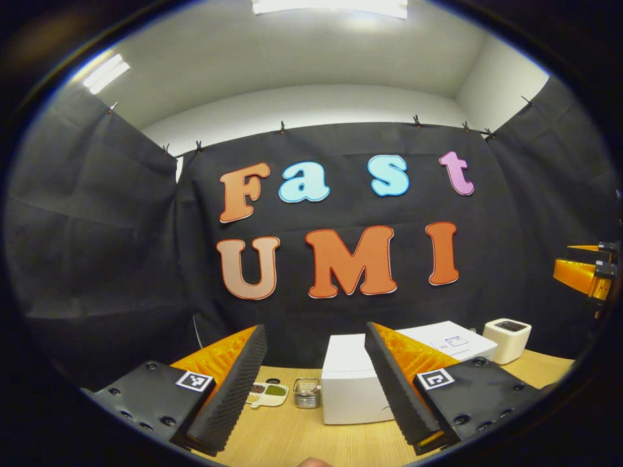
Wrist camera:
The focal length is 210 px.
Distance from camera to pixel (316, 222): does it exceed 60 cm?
yep
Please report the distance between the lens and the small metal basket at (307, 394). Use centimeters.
45 cm
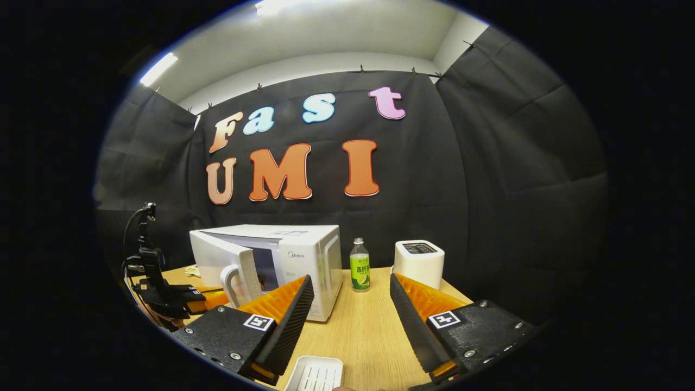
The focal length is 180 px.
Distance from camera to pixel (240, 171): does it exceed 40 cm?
yep
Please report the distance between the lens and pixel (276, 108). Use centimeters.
85 cm
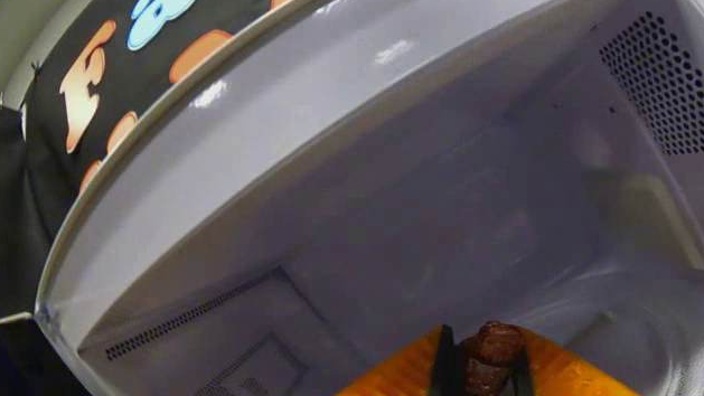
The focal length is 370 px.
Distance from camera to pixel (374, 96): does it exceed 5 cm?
yep
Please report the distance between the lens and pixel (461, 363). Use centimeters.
11 cm
